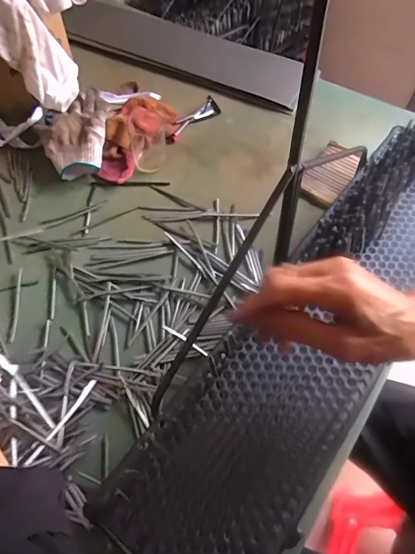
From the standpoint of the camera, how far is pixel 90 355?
53.1 centimetres

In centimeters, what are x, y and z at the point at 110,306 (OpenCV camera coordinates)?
(-12.5, 3.6, 56.3)

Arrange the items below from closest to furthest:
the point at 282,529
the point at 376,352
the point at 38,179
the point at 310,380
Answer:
the point at 376,352 < the point at 282,529 < the point at 310,380 < the point at 38,179

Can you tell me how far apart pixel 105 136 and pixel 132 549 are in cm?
56.1

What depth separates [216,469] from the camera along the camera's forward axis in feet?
1.262

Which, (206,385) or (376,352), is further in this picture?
(206,385)

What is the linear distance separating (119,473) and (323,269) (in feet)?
0.792

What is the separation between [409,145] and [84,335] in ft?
1.538

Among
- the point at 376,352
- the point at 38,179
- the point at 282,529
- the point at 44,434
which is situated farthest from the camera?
the point at 38,179

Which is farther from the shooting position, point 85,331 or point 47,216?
point 47,216

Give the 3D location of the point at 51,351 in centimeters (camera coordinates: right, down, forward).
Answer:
(-18.8, 8.7, 53.3)

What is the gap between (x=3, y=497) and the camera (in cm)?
27.9

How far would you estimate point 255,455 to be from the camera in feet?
1.280

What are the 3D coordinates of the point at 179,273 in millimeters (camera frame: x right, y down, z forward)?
(-37, -7, 588)

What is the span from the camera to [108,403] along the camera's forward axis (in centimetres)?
49.9

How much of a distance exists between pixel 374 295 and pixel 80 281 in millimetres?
404

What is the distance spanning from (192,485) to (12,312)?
1.072ft

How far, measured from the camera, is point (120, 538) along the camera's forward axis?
361mm

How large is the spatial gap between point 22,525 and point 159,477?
5.21 inches

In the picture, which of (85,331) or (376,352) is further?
(85,331)

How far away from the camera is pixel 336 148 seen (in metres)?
0.704

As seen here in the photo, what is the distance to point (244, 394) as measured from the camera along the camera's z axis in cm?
41.2

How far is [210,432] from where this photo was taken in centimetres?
40.0
